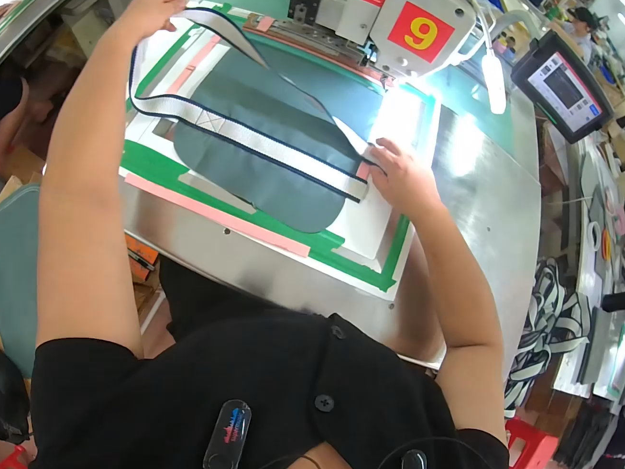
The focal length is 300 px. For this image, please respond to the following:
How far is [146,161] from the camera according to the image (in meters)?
0.367

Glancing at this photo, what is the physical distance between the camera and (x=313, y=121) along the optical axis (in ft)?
1.446

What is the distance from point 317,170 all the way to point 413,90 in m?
0.275

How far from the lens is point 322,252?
0.409m

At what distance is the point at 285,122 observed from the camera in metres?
0.426

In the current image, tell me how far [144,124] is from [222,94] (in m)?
0.132

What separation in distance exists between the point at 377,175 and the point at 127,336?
0.377 metres

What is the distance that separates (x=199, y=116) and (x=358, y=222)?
0.931 ft

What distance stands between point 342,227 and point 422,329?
0.725 feet

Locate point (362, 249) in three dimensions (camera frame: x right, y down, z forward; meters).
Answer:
(0.073, 0.021, 0.423)

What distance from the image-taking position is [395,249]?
17.13 inches

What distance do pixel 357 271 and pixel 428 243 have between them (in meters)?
0.107

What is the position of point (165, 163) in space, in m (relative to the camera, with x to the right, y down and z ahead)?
(-0.207, -0.100, 0.374)

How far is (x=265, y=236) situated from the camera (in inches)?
15.35

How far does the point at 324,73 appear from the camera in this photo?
46.6 cm

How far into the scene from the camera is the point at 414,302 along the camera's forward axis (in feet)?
1.481

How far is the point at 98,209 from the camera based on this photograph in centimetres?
20.1

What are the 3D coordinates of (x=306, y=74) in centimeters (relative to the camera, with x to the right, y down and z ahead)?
(-0.2, -27.6, 46.2)

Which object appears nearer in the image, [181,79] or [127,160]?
[127,160]
